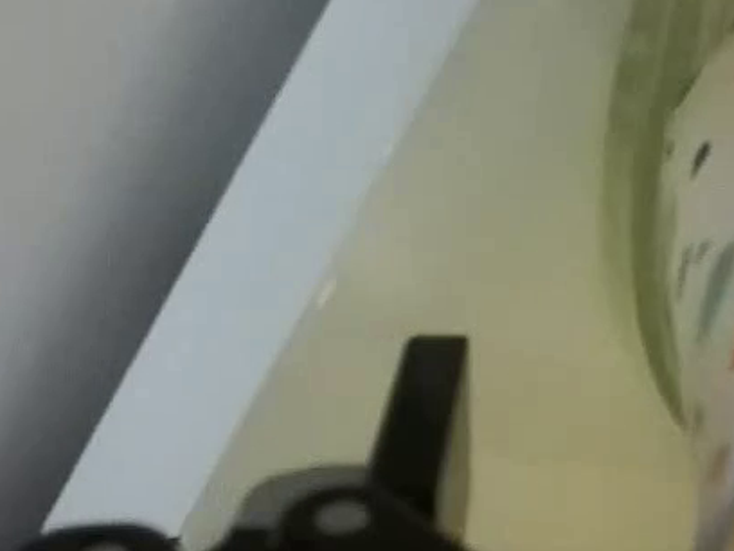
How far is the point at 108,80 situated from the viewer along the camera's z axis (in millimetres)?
215

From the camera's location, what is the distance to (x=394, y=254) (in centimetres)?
20.5

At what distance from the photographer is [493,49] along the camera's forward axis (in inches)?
7.62

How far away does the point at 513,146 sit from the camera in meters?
0.206

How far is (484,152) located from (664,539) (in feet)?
0.418

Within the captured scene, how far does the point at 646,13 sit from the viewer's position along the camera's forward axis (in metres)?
0.204

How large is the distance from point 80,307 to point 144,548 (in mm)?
127

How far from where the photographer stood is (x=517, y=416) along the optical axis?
9.51 inches

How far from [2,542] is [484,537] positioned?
0.087 meters

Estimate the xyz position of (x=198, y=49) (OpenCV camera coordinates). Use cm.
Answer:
(-2.7, -3.7, 22.1)

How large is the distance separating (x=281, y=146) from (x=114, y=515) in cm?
6.8

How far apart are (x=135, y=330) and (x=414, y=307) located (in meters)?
0.058

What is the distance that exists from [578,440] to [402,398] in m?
0.123

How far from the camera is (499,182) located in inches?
8.22

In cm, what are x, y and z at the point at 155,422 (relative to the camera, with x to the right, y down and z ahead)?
(-3.3, 2.3, 22.1)

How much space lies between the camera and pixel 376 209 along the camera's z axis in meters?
0.199

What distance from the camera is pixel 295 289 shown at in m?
0.204

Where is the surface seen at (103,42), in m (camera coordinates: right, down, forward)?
(-0.040, -0.036, 0.212)
